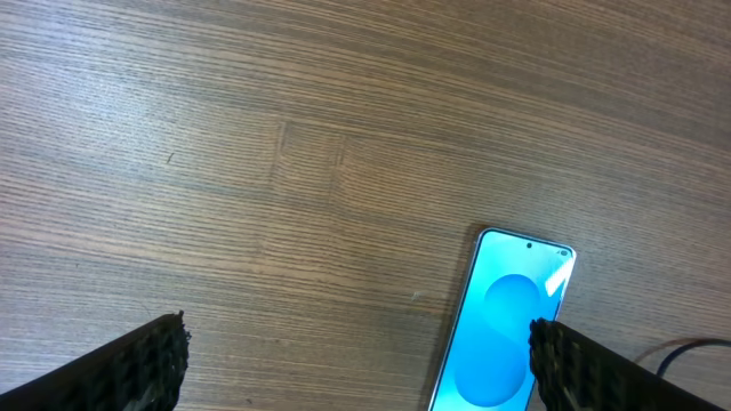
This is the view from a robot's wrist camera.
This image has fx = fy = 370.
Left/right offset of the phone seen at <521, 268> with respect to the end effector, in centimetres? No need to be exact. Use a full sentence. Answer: The off-center distance of the phone seen at <521, 268> from the gripper centerline is 10 cm to the right.
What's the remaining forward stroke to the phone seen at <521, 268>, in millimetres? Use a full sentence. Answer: In the gripper's forward direction, the gap from the tips to the phone seen at <521, 268> measures 133 mm.
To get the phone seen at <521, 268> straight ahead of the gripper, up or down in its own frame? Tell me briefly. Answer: It's down in the gripper's frame.
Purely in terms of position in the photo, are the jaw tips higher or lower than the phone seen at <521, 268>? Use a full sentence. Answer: The jaw tips are lower in the photo.
